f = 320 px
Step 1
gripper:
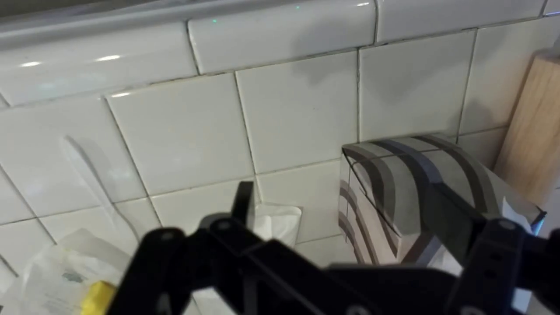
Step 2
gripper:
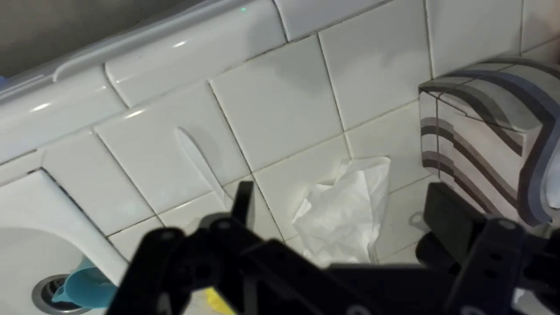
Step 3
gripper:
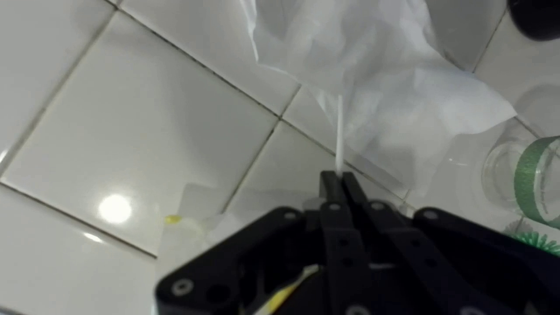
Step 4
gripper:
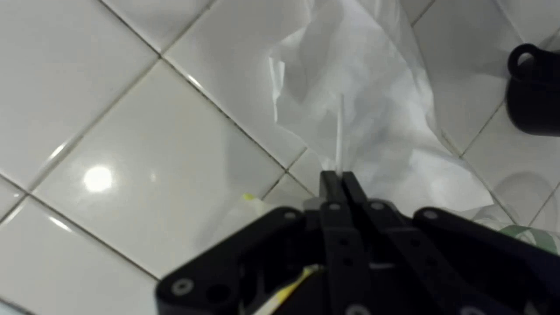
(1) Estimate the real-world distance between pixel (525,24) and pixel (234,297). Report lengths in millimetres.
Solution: around 336 mm
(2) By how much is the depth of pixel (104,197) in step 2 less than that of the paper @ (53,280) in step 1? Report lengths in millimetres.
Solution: 49 mm
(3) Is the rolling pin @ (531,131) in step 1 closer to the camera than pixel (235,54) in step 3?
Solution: no
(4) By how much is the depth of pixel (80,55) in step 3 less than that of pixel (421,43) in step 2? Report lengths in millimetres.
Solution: 158 mm
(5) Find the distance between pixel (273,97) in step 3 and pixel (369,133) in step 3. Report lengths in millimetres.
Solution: around 68 mm
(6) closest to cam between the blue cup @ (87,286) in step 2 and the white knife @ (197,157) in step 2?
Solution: the white knife
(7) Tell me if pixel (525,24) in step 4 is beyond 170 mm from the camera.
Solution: yes
